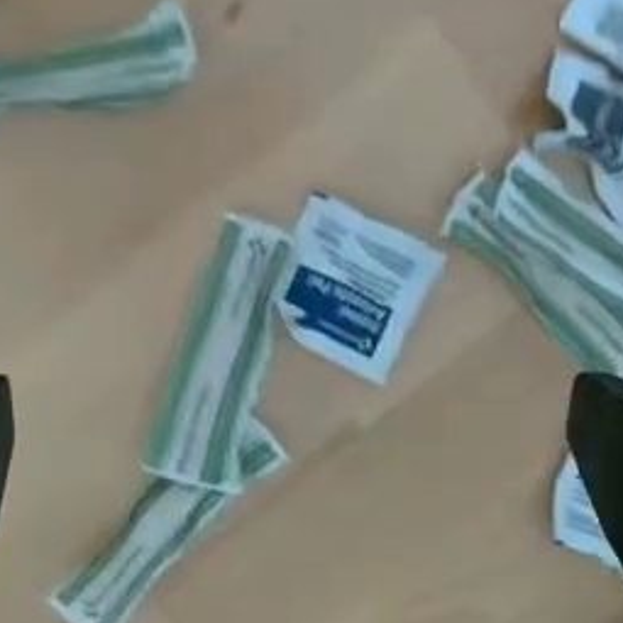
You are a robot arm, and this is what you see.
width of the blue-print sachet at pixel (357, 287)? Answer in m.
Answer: 0.046 m
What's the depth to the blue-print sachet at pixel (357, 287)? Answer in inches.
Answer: 9.9 in
